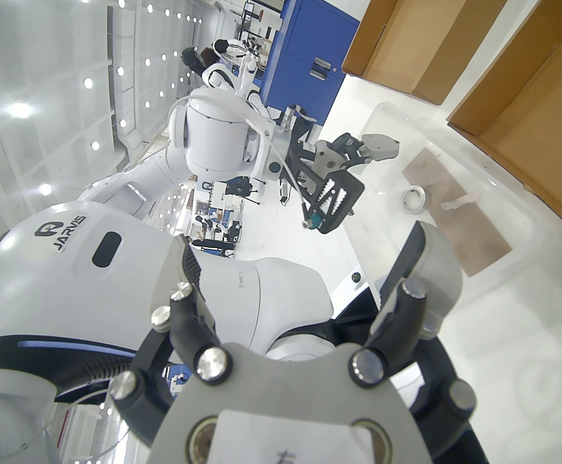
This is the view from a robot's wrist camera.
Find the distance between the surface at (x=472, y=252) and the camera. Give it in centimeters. About 27.4 centimeters.
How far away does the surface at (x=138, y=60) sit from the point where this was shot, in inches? Approximately 166.3 inches.
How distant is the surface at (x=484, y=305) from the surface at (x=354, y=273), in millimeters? 727 millimeters or so.
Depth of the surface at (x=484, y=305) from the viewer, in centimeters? About 25.1 centimeters.
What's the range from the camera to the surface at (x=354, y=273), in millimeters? Estimated at 963 millimeters.
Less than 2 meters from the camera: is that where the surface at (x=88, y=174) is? No.
